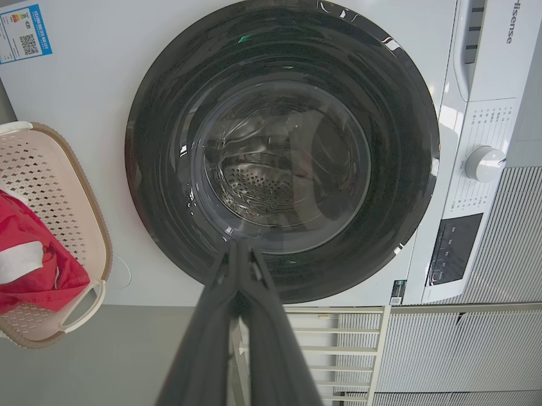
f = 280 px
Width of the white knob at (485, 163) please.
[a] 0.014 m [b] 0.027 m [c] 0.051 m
c
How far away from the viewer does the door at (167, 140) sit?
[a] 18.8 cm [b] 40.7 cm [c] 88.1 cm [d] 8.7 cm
b
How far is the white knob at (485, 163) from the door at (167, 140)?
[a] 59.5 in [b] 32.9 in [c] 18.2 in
c
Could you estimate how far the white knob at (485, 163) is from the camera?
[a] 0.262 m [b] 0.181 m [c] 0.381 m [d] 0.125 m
c
